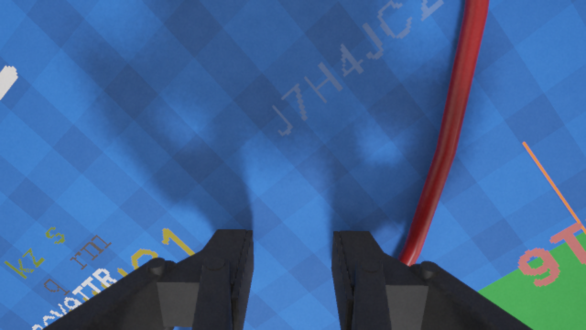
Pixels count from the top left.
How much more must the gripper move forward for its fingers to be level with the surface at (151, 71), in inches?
0.2 in.

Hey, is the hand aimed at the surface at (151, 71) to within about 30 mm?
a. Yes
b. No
b

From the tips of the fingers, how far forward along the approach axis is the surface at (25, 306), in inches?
0.3 in.

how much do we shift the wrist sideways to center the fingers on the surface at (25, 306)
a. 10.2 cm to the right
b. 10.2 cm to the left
b

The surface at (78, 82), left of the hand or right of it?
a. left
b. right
a

